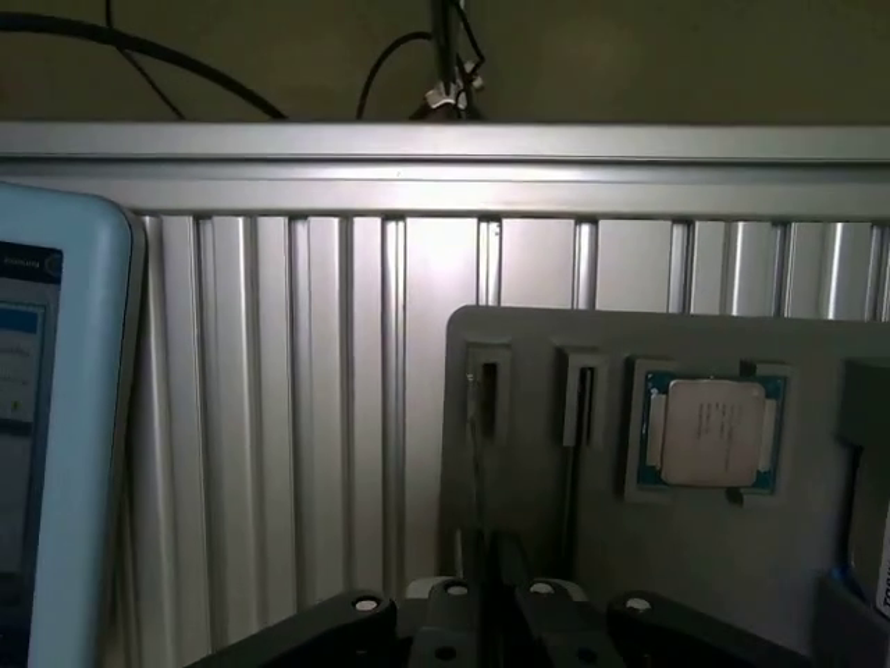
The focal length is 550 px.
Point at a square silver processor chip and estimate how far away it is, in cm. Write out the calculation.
Position in the image: (715, 416)
Endpoints: (709, 485), (717, 380)
Size in pixels = √((717 − 709)² + (485 − 380)²) = 105 px
True size ≈ 4.1 cm
Depth = focal length × true size / size in pixels = 550 × 4.1 / 105 = 21.5 cm
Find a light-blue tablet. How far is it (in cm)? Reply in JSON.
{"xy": [73, 251], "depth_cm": 19.5}
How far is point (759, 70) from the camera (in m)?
1.01
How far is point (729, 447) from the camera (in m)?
0.21
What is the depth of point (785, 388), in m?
0.21
